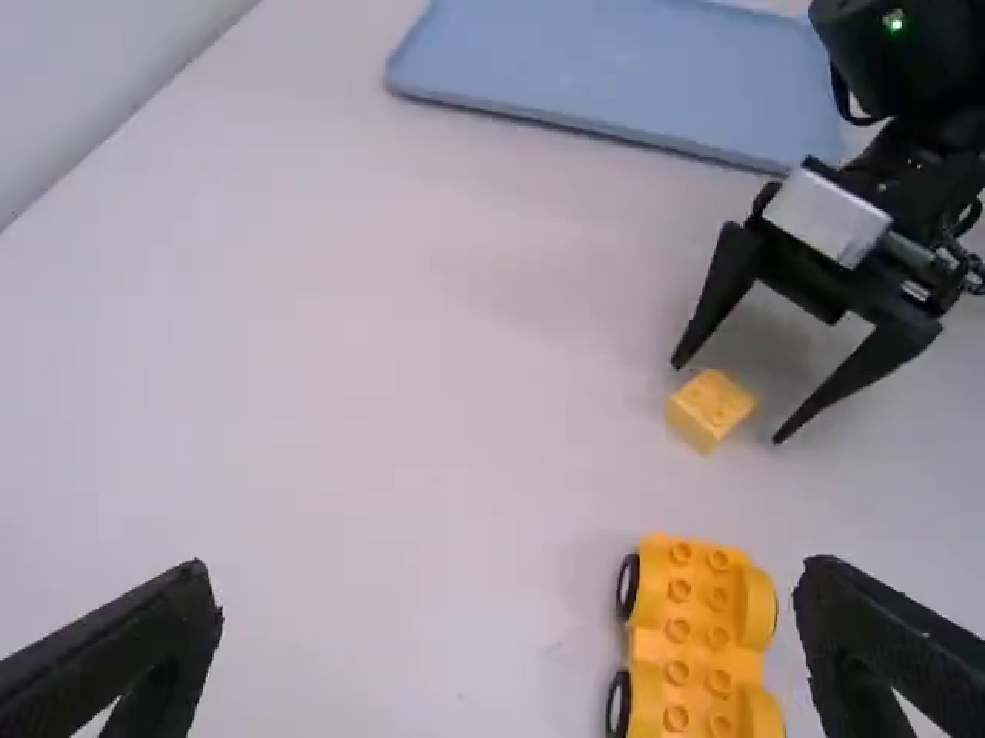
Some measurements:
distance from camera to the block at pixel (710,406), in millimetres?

309mm

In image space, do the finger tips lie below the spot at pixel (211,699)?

No

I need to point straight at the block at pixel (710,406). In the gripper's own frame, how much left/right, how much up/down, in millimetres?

Right by 105mm, down by 78mm

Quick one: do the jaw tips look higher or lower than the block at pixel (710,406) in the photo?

Lower

